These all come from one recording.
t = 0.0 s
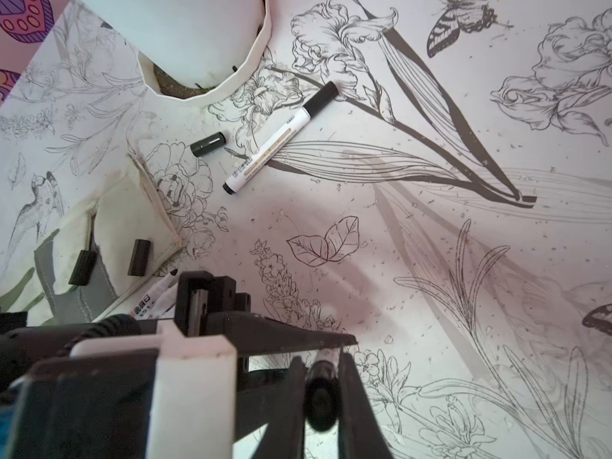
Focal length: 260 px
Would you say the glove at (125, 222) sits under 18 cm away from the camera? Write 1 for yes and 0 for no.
0
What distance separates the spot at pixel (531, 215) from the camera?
About 18.1 cm.
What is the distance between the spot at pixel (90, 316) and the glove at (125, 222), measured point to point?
About 9.7 cm.
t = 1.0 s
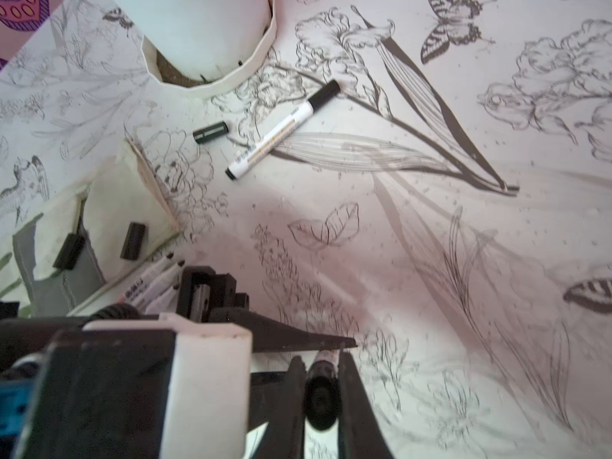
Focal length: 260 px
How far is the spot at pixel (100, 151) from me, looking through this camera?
About 31.4 cm.
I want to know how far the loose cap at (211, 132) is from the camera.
About 27.3 cm.
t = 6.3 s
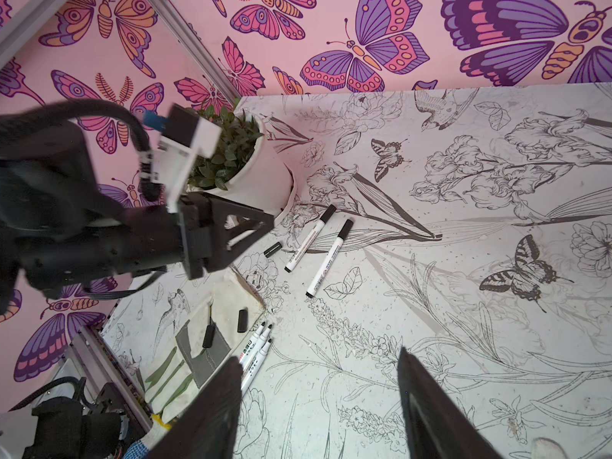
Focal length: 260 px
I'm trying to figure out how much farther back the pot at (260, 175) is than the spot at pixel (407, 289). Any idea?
About 8.1 cm.
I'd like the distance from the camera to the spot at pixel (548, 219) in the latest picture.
About 31.5 cm.
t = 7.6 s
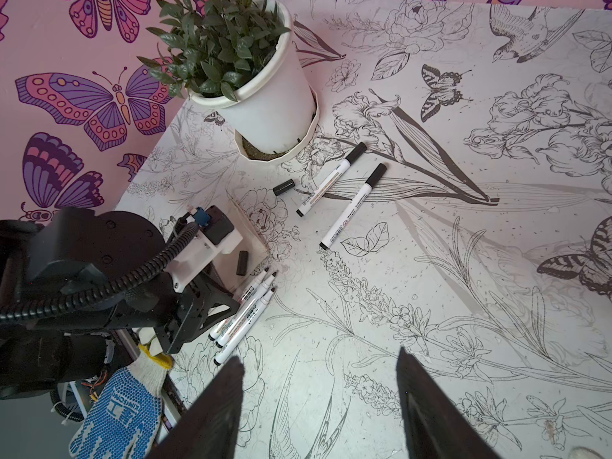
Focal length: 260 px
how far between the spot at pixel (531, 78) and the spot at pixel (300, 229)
About 35.8 cm.
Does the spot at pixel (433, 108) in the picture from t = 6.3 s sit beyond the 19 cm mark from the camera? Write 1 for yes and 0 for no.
1
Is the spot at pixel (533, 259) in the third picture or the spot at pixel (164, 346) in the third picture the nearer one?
The spot at pixel (533, 259) in the third picture.
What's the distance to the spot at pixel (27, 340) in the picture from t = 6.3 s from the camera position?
About 61.4 cm.
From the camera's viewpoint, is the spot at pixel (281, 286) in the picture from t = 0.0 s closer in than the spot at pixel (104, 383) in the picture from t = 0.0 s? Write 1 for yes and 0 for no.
0
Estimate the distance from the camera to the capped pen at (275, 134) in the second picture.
About 25.2 cm.
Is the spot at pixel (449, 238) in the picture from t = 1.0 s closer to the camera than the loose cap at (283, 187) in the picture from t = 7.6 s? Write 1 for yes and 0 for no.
1
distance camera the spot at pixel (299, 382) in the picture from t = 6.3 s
About 38.1 cm.
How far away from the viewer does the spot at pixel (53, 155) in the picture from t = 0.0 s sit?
About 35.4 cm.
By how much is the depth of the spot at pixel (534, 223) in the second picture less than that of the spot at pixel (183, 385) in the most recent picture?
20.1 cm.
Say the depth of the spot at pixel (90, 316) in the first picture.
About 28.2 cm.
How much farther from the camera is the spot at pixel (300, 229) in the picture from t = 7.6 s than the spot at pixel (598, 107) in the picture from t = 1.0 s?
18.8 cm.
